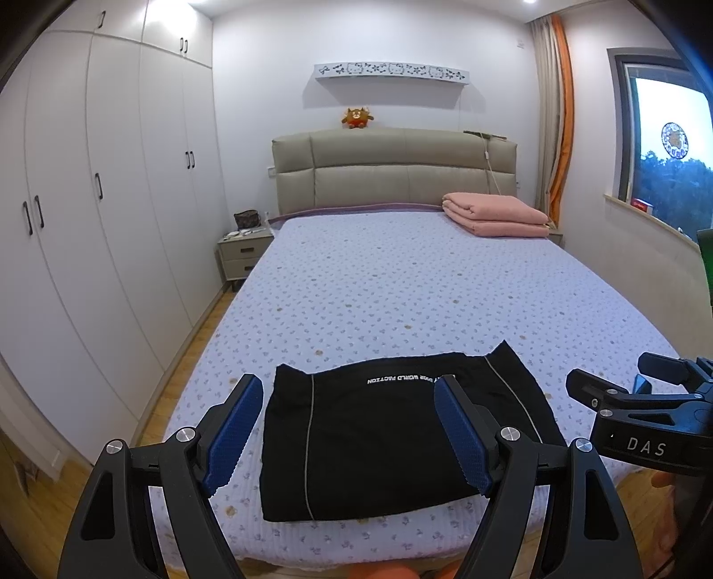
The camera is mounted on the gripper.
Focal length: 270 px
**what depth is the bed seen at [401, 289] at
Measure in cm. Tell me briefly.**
Seen from the camera, the bed seen at [401, 289] lies at a depth of 97.0 centimeters.

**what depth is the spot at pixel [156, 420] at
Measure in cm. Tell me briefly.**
Seen from the camera, the spot at pixel [156, 420] lies at a depth of 102.3 centimeters.

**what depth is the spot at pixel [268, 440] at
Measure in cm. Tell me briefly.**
Seen from the camera, the spot at pixel [268, 440] lies at a depth of 44.4 centimeters.

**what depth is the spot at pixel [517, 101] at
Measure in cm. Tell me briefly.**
Seen from the camera, the spot at pixel [517, 101] lies at a depth of 175.4 centimeters.

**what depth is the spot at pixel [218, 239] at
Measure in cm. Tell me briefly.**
Seen from the camera, the spot at pixel [218, 239] lies at a depth of 203.0 centimeters.

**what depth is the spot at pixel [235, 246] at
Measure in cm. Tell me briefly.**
Seen from the camera, the spot at pixel [235, 246] lies at a depth of 204.8 centimeters.

